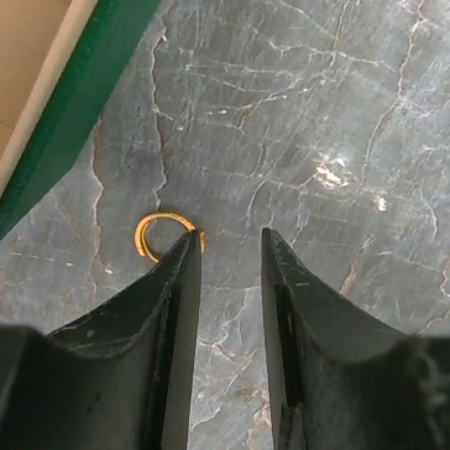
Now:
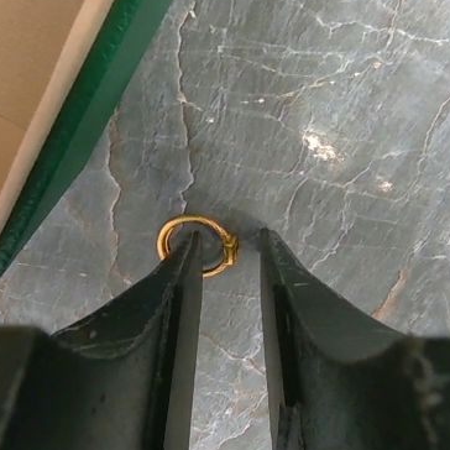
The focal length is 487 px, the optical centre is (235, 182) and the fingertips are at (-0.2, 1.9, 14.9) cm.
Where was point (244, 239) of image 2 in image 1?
[212, 234]
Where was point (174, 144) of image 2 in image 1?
[149, 148]
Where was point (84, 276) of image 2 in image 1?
[71, 265]
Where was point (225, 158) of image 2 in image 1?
[193, 162]
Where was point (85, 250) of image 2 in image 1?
[72, 242]
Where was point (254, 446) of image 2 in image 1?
[224, 430]
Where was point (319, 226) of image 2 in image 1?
[277, 224]
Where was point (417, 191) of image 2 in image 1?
[362, 192]
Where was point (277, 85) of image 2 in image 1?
[237, 99]
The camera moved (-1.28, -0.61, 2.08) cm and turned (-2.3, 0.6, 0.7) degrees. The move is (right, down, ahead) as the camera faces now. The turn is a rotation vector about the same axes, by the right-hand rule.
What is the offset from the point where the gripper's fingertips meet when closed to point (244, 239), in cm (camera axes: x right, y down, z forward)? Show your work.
Match in image 1: (212, 234)
Lens distortion: small
With the camera's turn undone = (212, 234) rotated by (2.3, -0.6, -0.7) degrees = (207, 215)
Shift in x = 207 − 244 = -37 px
Pixels from centre = 207 − 235 = -28 px
Depth = (focal length × move right − pixels from centre × move ahead) ÷ shift = (487 × (-1.28) − (-28) × 2.08) ÷ (-37) = (-623.36 − (-58.24)) ÷ (-37) = -565.12 ÷ (-37) = 15.3 cm
Right of the camera = (x − centre x) × depth ÷ focal length = (244 − 235) × 15.3 ÷ 487 = 0.3 cm
Down from the camera = (y − centre y) × depth ÷ focal length = (239 − 182) × 15.3 ÷ 487 = 1.8 cm
From the fingertips = (right, down, depth) − fingertips = (0.3, 1.8, 15.3) − (-0.2, 1.9, 14.9) = (0.5, -0.1, 0.4) cm
Between the fingers? yes
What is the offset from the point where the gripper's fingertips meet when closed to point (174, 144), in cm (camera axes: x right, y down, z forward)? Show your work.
Match in image 1: (149, 148)
Lens distortion: small
With the camera's turn undone = (149, 148) rotated by (2.3, -0.6, -0.7) degrees = (143, 129)
Shift in x = 143 − 174 = -31 px
Pixels from centre = 143 − 235 = -92 px
Depth = (focal length × move right − pixels from centre × move ahead) ÷ shift = (487 × (-1.28) − (-92) × 2.08) ÷ (-31) = (-623.36 − (-191.36)) ÷ (-31) = -432 ÷ (-31) = 13.9 cm
Right of the camera = (x − centre x) × depth ÷ focal length = (174 − 235) × 13.9 ÷ 487 = -1.7 cm
Down from the camera = (y − centre y) × depth ÷ focal length = (144 − 182) × 13.9 ÷ 487 = -1.1 cm
From the fingertips = (right, down, depth) − fingertips = (-1.7, -1.1, 13.9) − (-0.2, 1.9, 14.9) = (-1.5, -3.0, -1.0) cm
Between the fingers? no
